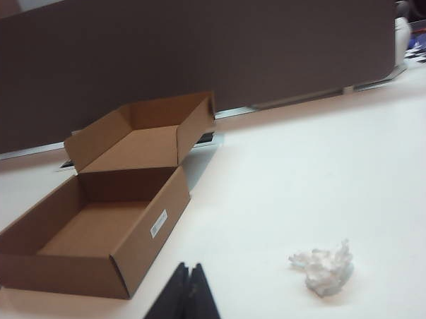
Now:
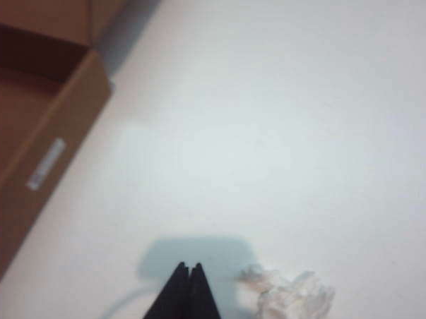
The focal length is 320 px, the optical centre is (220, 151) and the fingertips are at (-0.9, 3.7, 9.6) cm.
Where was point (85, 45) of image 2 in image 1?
[175, 166]
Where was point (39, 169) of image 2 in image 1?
[156, 225]
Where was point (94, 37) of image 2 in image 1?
[180, 160]
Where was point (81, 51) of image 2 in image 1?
[172, 168]
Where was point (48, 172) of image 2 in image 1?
[160, 230]
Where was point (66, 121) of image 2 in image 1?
[168, 201]
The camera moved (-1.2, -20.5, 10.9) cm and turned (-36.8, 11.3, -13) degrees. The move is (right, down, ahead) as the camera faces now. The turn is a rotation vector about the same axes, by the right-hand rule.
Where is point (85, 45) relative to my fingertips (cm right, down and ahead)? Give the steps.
In image 1: (175, 166)
Lens distortion: small
Corrected for the turn = (175, 166) rotated by (36.8, -11.3, 13) degrees = (113, -95)
Shift in y = -95 - 45 = -140 px
Pixels from centre = -95 - 151 = -246 px
Depth = (focal length * move down - pixels from centre * move ahead) / shift = (320 * (-20.5) - (-246) * 10.9) / (-140) = (-6560 - (-2681.4)) / (-140) = -3878.6 / (-140) = 27.7 cm
Right of the camera = (x - centre x) * depth / focal length = (85 - 220) * 27.7 / 320 = -11.7 cm
Down from the camera = (y - centre y) * depth / focal length = (45 - 151) * 27.7 / 320 = -9.2 cm
Offset = (right, down, depth) - fingertips = (-11.7, -9.2, 27.7) - (-0.9, 3.7, 9.6) = (-10.8, -12.9, 18.1) cm
Would the fingertips close on that exact spot? no
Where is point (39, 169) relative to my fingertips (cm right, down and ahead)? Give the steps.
In image 1: (156, 225)
Lens distortion: small
Corrected for the turn = (156, 225) rotated by (36.8, -11.3, 13) degrees = (85, -20)
Shift in y = -20 - 169 = -189 px
Pixels from centre = -20 - 151 = -171 px
Depth = (focal length * move down - pixels from centre * move ahead) / shift = (320 * (-20.5) - (-171) * 10.9) / (-189) = (-6560 - (-1863.9)) / (-189) = -4696.1 / (-189) = 24.8 cm
Right of the camera = (x - centre x) * depth / focal length = (39 - 220) * 24.8 / 320 = -14.0 cm
Down from the camera = (y - centre y) * depth / focal length = (169 - 151) * 24.8 / 320 = 1.4 cm
Offset = (right, down, depth) - fingertips = (-14.0, 1.4, 24.8) - (-0.9, 3.7, 9.6) = (-13.1, -2.3, 15.2) cm
Would the fingertips close on that exact spot? no
